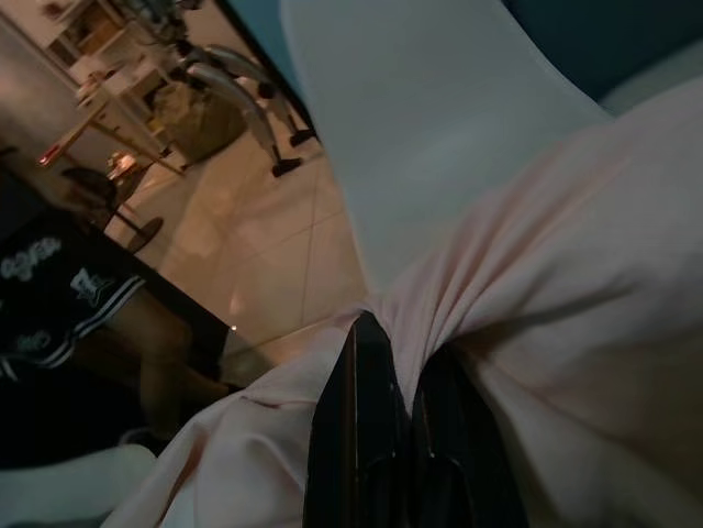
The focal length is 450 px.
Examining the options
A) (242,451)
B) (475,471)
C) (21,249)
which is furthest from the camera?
(21,249)

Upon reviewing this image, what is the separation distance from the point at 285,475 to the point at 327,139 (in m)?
0.808

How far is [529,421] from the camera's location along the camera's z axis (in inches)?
3.27

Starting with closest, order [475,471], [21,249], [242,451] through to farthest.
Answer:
1. [475,471]
2. [242,451]
3. [21,249]

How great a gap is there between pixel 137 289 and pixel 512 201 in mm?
998

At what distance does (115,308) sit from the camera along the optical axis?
0.916 m

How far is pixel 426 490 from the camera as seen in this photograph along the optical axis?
6.8cm

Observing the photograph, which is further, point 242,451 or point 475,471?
point 242,451

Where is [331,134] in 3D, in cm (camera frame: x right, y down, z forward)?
(-4.3, -23.4, 84.6)

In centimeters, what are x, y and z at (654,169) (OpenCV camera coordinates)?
(4.8, -1.4, 7.1)

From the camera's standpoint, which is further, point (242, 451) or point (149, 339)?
point (149, 339)

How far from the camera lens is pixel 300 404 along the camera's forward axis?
104mm

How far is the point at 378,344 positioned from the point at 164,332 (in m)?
0.989

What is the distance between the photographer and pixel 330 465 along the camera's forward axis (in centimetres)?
6.9

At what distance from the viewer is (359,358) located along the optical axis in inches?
3.32

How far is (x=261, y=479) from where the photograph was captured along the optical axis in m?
0.090

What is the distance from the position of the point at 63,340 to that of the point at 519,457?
106.1 centimetres

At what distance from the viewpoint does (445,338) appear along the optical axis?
0.084 metres

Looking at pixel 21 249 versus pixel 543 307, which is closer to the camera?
pixel 543 307

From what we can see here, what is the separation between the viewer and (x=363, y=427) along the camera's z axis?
7.2 cm

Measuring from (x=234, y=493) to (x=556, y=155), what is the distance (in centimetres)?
9.4

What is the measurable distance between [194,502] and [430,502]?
0.185 ft

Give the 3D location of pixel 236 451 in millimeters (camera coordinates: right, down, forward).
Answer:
(-25, 41, 95)
